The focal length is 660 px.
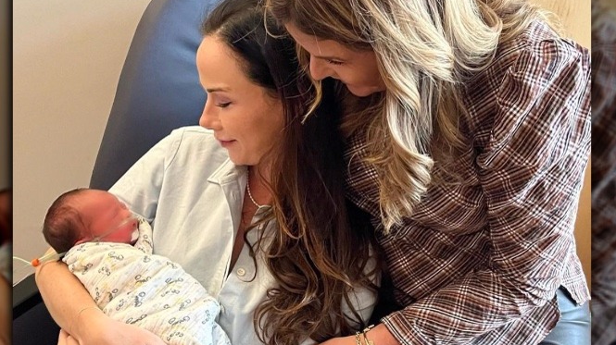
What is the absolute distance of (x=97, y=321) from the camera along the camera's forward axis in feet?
2.09

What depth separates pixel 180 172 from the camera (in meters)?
0.73

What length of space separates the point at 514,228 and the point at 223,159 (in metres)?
0.32

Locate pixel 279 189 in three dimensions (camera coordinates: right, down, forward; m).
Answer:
(-0.03, 0.02, 0.70)

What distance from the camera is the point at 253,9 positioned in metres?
0.64

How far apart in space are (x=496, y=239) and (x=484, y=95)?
158mm

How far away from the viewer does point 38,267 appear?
2.08 feet

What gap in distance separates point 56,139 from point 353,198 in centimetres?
31

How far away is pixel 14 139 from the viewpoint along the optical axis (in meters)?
0.64

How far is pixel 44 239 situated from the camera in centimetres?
63

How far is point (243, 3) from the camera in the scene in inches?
25.5

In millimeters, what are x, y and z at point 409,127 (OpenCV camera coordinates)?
(97, -43, 628)

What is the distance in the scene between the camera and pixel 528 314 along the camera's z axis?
77 cm

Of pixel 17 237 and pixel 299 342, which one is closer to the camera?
pixel 17 237

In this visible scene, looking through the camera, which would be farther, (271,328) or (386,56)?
(271,328)

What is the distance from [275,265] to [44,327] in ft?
0.79

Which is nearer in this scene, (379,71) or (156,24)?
(379,71)

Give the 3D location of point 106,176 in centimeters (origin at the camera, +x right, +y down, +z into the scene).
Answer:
(-21, 0, 69)

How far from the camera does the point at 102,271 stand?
63 centimetres

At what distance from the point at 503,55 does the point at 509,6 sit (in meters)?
0.06

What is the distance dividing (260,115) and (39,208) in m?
0.23
